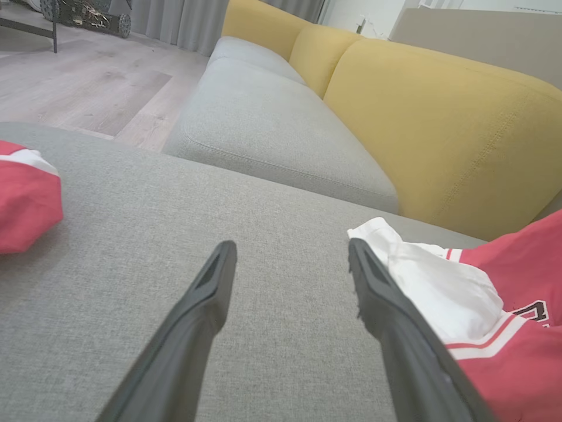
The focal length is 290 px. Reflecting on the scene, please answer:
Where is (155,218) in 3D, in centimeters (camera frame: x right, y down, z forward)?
(-11.8, 0.8, 27.2)

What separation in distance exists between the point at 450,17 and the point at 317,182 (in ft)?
3.876

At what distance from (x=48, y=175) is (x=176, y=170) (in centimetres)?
16.8

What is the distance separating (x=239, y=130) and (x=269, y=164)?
0.342 ft

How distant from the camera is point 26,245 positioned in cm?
18.3

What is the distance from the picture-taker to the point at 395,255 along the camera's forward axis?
0.292m

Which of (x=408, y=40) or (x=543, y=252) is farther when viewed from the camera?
(x=408, y=40)

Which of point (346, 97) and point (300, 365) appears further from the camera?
point (346, 97)

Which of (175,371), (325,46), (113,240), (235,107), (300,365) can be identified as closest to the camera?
(175,371)

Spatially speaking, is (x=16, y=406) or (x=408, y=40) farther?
(x=408, y=40)

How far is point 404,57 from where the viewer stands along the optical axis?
955 millimetres

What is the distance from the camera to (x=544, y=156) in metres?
0.583

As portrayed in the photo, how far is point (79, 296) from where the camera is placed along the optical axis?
188 mm

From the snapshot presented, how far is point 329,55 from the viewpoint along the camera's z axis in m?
1.584

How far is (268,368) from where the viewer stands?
18.8 cm

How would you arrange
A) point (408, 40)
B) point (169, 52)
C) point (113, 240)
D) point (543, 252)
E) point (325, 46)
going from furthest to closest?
point (169, 52) → point (325, 46) → point (408, 40) → point (543, 252) → point (113, 240)

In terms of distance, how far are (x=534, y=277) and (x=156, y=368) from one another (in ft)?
1.242

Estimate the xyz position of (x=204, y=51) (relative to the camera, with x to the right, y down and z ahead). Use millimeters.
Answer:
(-861, -1791, 3279)

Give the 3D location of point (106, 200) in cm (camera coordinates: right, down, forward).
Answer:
(-16.4, -1.0, 27.3)

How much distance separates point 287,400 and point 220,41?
244.5cm

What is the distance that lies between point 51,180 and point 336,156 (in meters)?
0.574

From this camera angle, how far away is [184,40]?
3193 mm

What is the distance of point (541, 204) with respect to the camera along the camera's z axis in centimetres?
66.6
